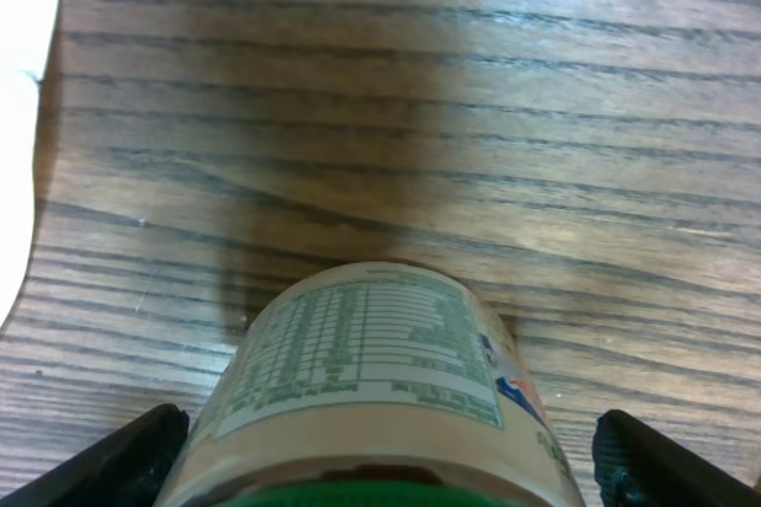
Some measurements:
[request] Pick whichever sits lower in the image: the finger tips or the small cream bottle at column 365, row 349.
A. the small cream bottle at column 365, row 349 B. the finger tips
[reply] B
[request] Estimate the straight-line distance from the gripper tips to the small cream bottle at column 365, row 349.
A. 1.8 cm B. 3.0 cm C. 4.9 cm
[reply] B
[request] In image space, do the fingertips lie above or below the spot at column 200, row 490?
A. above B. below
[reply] A
